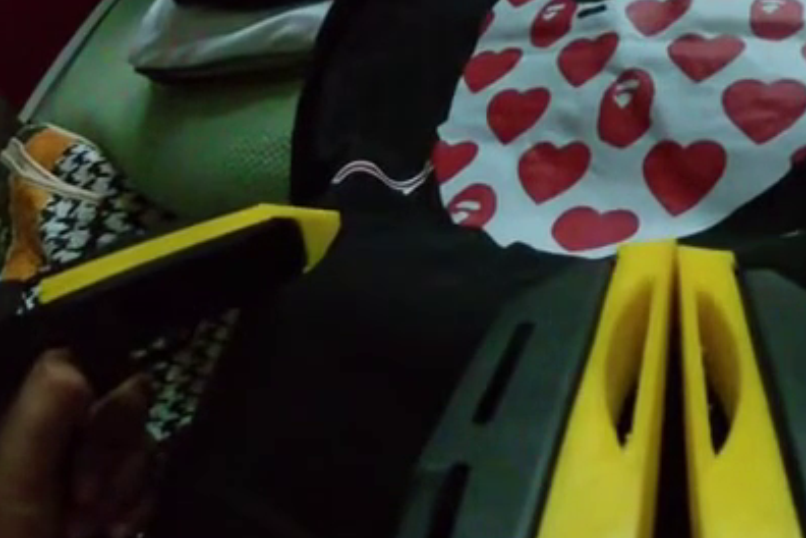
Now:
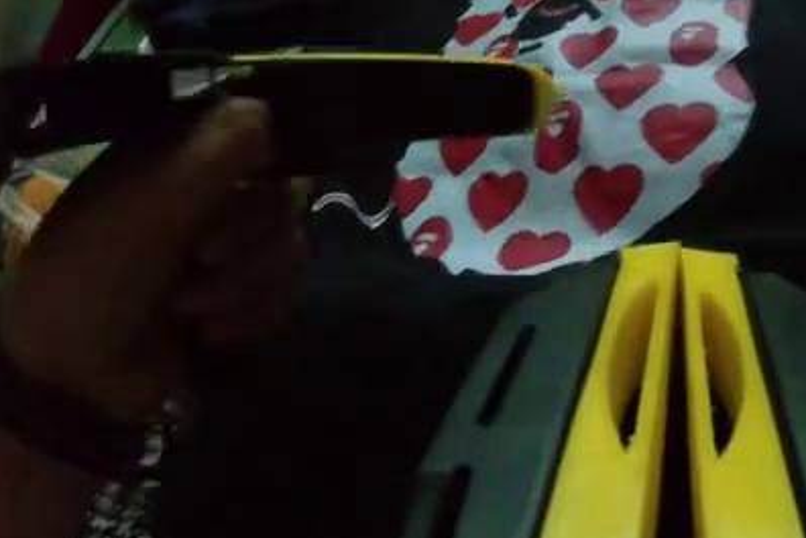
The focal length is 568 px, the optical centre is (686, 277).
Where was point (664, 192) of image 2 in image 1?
[749, 174]
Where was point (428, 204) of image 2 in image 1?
[470, 171]
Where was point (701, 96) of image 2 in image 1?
[789, 73]
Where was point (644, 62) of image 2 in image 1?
[721, 33]
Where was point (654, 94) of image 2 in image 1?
[735, 68]
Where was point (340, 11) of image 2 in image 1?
out of view
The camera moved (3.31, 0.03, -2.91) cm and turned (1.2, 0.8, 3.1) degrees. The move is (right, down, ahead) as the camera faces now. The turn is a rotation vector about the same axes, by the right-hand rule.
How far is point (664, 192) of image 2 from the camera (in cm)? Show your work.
In image 1: (749, 174)
Lens distortion: small
With the camera's turn undone = (749, 174) rotated by (-1.2, -0.8, -3.1) degrees = (735, 183)
Parallax in x = 735 - 664 = 71 px
Pixels from centre = 735 - 686 = 49 px
Depth = (focal length * move right - pixels from centre * move ahead) / parallax = (568 * 3.31 - 49 * (-2.91)) / 71 = (1880.08 - (-142.59)) / 71 = 2022.67 / 71 = 28.5 cm
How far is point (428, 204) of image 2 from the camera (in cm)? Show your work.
In image 1: (470, 171)
Lens distortion: too large to triangulate
Estimated depth ≈ 33.2 cm
